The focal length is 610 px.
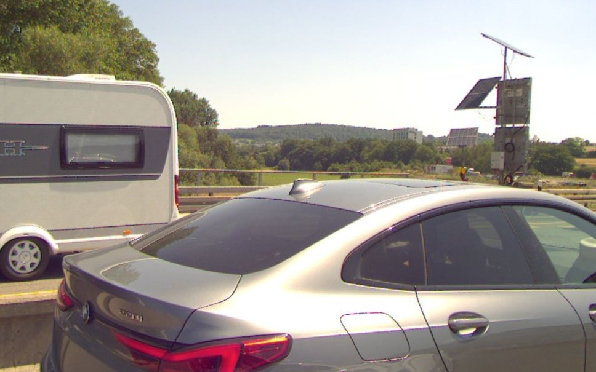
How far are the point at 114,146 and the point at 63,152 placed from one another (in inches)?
27.3

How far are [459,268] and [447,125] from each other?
2492cm

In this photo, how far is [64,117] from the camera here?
7.45 m

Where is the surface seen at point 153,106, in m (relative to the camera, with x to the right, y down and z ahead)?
(-2.02, -1.06, 8.19)

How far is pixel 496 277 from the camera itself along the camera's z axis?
311cm

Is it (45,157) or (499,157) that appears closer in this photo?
(45,157)

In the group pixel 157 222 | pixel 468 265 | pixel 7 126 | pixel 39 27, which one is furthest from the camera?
pixel 39 27

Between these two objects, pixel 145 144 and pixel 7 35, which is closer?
pixel 145 144

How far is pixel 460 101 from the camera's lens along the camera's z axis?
23966 millimetres

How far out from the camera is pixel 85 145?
7.63 m

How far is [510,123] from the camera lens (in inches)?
949

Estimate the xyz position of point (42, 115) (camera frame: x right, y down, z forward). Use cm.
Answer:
(-322, -85, 727)

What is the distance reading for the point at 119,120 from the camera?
7.89 meters

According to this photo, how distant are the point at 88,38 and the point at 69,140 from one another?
38.1m

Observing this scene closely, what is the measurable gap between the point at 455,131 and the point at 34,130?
2190 centimetres

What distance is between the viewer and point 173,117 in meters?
8.39

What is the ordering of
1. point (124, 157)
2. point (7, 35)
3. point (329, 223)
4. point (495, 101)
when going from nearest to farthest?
point (329, 223)
point (124, 157)
point (495, 101)
point (7, 35)

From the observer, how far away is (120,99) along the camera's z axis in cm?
791

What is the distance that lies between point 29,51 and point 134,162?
113ft

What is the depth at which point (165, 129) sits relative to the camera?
8346mm

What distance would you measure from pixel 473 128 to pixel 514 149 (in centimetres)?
308

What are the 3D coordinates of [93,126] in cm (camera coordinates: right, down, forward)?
(-268, -74, 767)

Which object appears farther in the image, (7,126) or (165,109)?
(165,109)
